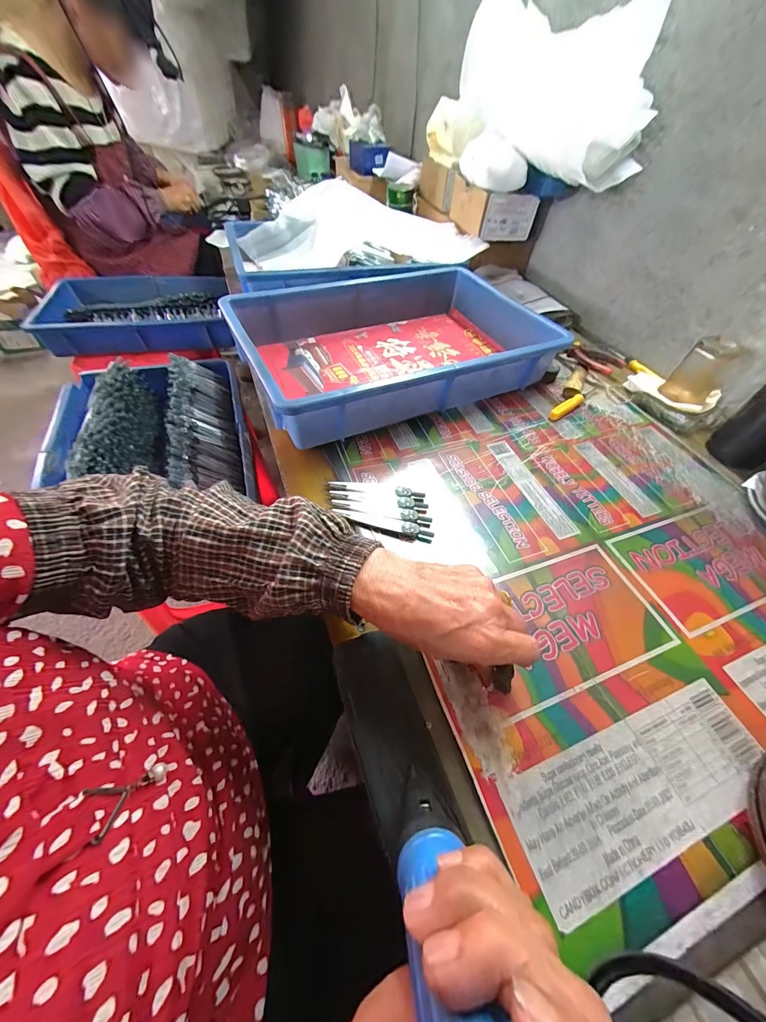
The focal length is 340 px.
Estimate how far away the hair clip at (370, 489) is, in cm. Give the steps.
Edge pixels: (327, 487), (424, 493)
Actual size ≈ 11.0 cm
Size in the image = sqrt((424 - 327)^2 + (493 - 487)^2) = 97 px
Depth = focal length * actual size / size in the image = 340 * 11.0 / 97 = 38.6 cm
